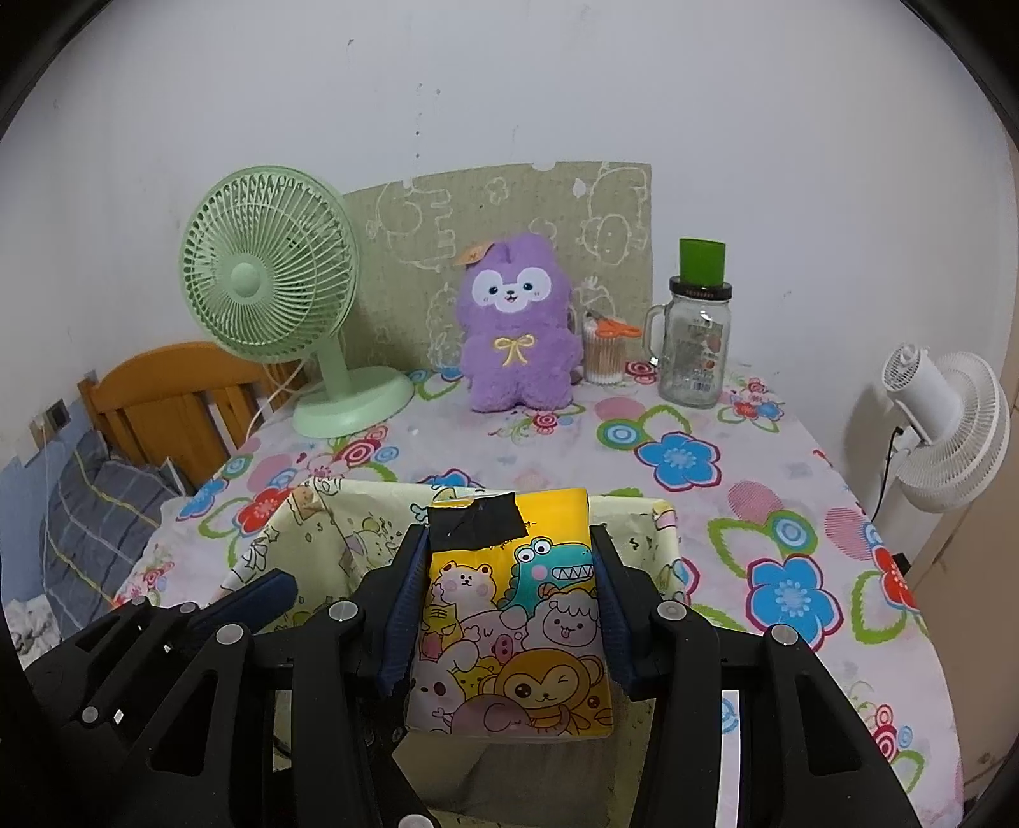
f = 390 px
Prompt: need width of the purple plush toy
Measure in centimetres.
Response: 11.9cm.

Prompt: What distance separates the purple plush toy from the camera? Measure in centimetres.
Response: 41.2cm.

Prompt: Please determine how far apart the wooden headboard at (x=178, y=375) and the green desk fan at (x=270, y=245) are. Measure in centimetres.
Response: 55.4cm.

